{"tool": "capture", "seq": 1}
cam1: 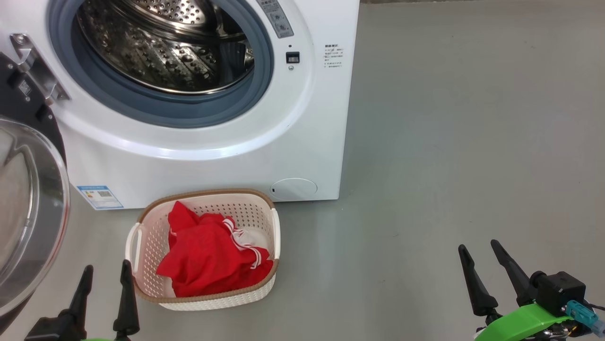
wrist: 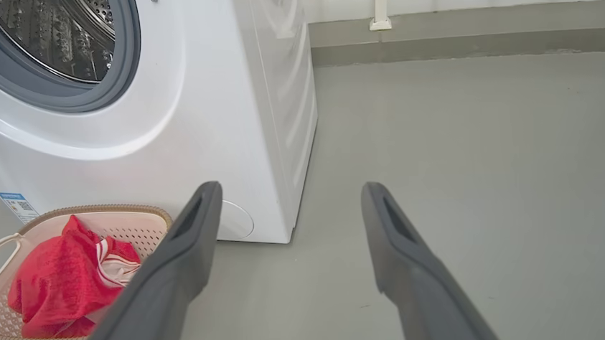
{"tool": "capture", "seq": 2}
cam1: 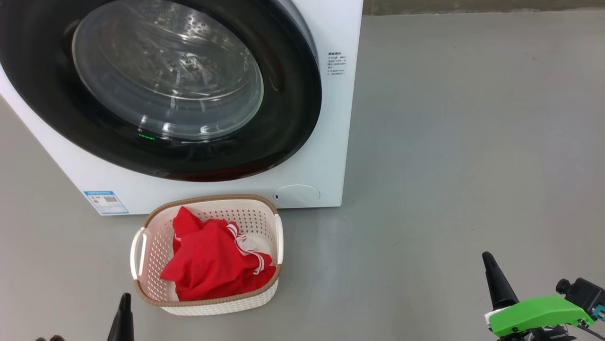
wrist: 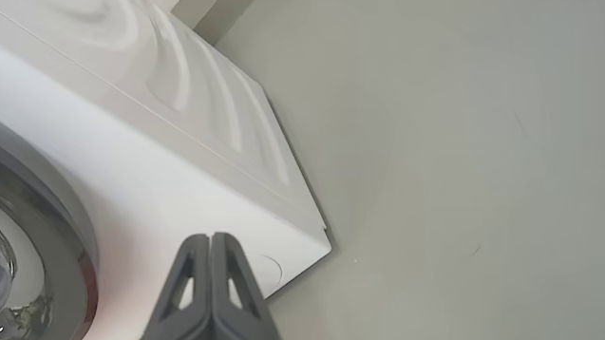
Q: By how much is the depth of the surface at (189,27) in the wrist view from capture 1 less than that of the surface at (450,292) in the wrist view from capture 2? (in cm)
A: 10.8cm
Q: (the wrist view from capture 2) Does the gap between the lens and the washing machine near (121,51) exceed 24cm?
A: yes
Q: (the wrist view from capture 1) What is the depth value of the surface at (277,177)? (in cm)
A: 49.8cm
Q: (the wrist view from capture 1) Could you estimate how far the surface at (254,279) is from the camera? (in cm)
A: 55.8cm
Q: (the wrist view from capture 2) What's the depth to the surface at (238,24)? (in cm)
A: 101.5cm
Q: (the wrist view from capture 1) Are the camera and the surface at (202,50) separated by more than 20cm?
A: yes
